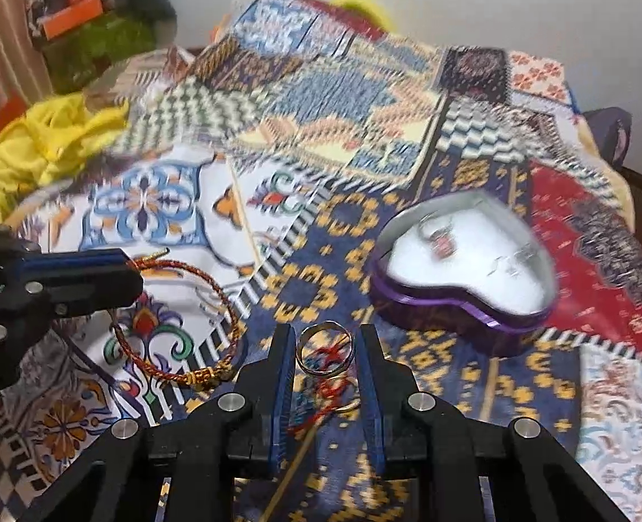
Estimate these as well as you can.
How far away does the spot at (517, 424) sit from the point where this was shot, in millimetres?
66 mm.

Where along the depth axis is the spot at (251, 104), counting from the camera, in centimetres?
36.0 cm.

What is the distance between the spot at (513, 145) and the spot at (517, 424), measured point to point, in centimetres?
31.1 cm.

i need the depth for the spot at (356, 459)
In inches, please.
5.2 in.

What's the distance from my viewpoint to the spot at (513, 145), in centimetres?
29.4 cm.

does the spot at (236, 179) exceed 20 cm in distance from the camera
Yep.

